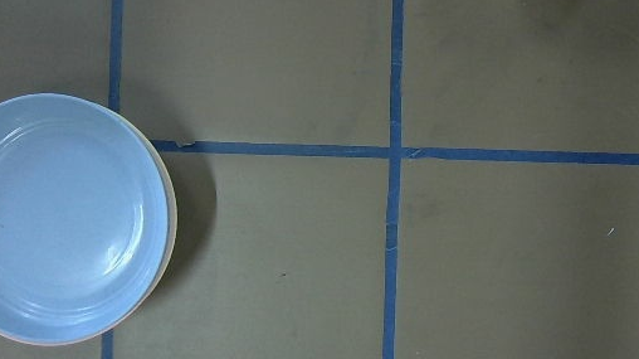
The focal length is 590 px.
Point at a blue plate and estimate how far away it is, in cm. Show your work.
Location: (84, 199)
Endpoints: (84, 101), (84, 338)
Apparent size = 338 - 101 = 237 px
Physical size ≈ 19.8 cm
Depth = focal length * physical size / apparent size = 590 * 19.8 / 237 = 49.3 cm
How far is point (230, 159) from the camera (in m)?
0.51
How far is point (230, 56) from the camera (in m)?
0.51
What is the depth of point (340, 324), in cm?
51.5
